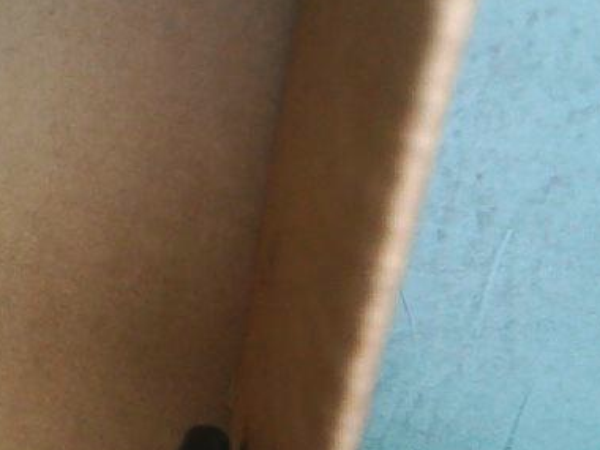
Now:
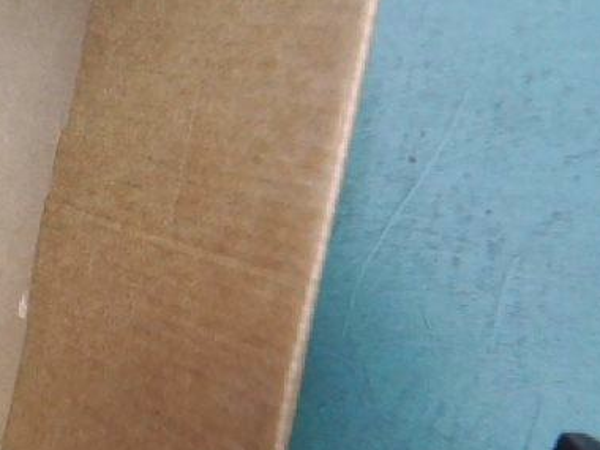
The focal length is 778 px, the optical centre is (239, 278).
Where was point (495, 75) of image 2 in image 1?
[493, 10]
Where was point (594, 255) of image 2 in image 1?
[594, 226]
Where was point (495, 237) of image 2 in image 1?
[486, 206]
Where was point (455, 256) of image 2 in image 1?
[441, 228]
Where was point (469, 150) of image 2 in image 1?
[461, 102]
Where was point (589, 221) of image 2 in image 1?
[591, 188]
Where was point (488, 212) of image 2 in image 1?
[480, 176]
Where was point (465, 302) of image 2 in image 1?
[450, 280]
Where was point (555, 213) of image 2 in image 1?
[553, 178]
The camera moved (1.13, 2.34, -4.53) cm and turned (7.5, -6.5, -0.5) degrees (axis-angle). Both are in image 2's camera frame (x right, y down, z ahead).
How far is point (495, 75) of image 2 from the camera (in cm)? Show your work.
Match in image 1: (493, 10)
Lens distortion: small
Without the rotation = (493, 10) rotated by (-7.5, 6.5, 0.5) degrees = (586, 113)
Shift in x = 586 - 495 = 91 px
Pixels from centre = 586 - 239 = 347 px
Depth = (focal length * move right - pixels from centre * move ahead) / shift = (778 * 1.13 - 347 * (-4.53)) / 91 = (879.14 - (-1571.91)) / 91 = 2451.05 / 91 = 26.9 cm
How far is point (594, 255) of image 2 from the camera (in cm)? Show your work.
Match in image 1: (594, 226)
Lens distortion: small
Without the rotation = (594, 226) rotated by (-7.5, 6.5, 0.5) degrees = (707, 332)
Shift in x = 707 - 594 = 113 px
Pixels from centre = 707 - 239 = 468 px
Depth = (focal length * move right - pixels from centre * move ahead) / shift = (778 * 1.13 - 468 * (-4.53)) / 113 = (879.14 - (-2120.04)) / 113 = 2999.18 / 113 = 26.5 cm
